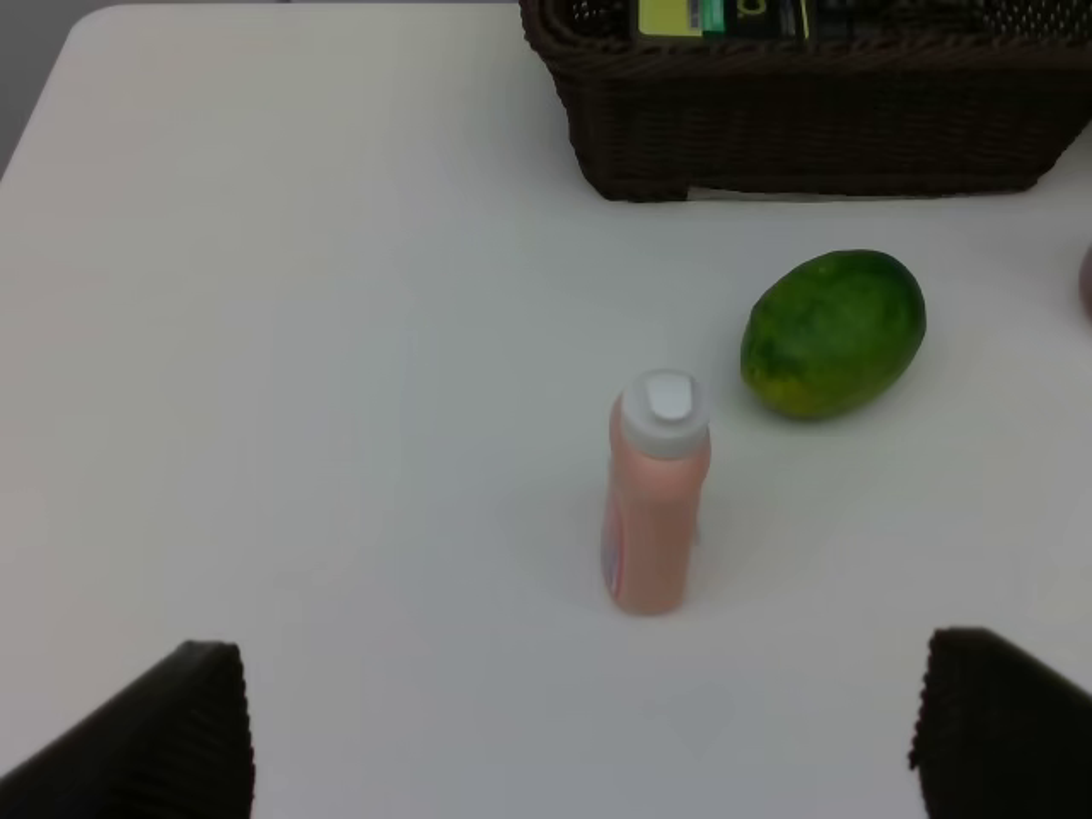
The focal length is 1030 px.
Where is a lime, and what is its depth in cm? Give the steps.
Position in the image: (833, 333)
Edges: (755, 397), (909, 273)
Size in pixels = √((909 − 755)² + (397 − 273)²) = 198 px
Actual size ≈ 7.9 cm
Distance from the camera = focal length × actual size ÷ size in pixels = 1030 × 7.9 ÷ 198 = 41.1 cm
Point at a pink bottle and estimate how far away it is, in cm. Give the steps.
Position in the image: (656, 495)
Edges: (608, 489), (700, 495)
Size in pixels = √((700 − 608)² + (495 − 489)²) = 92 px
Actual size ≈ 3.1 cm
Distance from the camera = focal length × actual size ÷ size in pixels = 1030 × 3.1 ÷ 92 = 34.7 cm
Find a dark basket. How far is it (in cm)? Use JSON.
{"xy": [819, 137], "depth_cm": 49.9}
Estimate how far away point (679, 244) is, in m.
0.526
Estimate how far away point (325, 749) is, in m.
0.366
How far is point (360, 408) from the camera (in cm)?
46.0
